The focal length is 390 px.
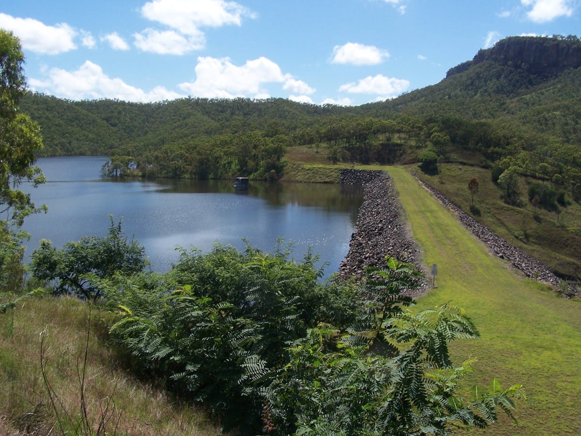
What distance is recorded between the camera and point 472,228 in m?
35.0

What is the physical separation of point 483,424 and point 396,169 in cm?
7364

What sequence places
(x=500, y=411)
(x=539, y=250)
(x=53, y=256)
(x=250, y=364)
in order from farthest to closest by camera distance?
(x=539, y=250) → (x=53, y=256) → (x=500, y=411) → (x=250, y=364)

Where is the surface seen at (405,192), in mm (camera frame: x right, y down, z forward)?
(14390, -3255, 49156)

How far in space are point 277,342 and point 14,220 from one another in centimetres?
1742

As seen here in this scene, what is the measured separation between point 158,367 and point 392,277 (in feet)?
13.6

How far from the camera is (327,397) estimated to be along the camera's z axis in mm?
4406

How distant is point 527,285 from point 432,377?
62.5 ft

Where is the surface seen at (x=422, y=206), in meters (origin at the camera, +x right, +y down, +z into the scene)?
(13.60, -1.17, 40.19)

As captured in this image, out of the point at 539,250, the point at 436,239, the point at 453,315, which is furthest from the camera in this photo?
the point at 539,250

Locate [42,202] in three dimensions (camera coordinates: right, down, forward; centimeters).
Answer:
(-3423, -217, 5406)

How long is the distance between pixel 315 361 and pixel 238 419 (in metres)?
1.47

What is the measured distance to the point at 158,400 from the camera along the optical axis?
5.25 meters

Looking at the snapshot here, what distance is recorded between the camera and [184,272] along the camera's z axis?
27.7ft

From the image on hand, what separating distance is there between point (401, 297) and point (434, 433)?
138 cm

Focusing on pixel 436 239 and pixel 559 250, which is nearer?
pixel 436 239

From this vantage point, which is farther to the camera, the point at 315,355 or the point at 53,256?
the point at 53,256

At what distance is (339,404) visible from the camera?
165 inches

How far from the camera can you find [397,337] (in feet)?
12.4

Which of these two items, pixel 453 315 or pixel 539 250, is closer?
pixel 453 315

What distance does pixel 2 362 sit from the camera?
4.49 meters

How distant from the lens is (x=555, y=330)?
1341 cm

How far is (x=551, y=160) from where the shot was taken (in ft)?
211
